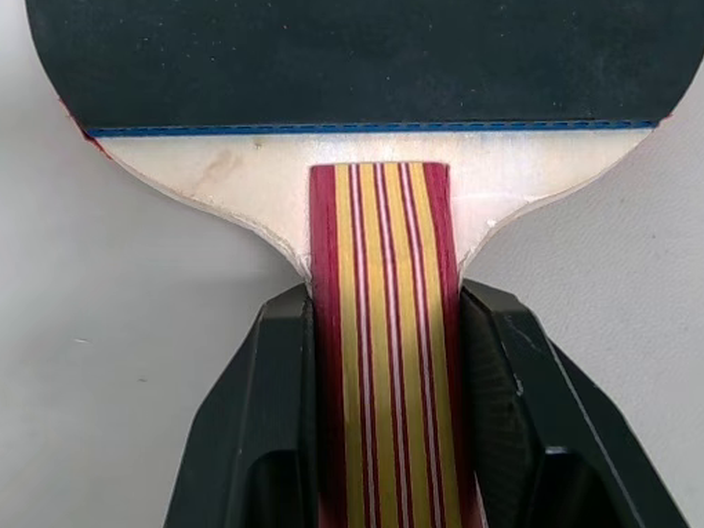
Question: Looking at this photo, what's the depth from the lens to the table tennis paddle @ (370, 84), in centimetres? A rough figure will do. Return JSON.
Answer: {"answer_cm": 10}

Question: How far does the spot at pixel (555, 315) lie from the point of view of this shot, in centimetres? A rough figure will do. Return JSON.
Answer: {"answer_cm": 12}

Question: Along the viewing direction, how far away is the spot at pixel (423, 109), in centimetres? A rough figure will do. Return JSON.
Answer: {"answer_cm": 10}

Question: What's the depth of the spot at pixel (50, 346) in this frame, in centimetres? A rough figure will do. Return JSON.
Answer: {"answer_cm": 10}

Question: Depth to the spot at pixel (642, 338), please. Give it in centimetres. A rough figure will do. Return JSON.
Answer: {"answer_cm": 12}

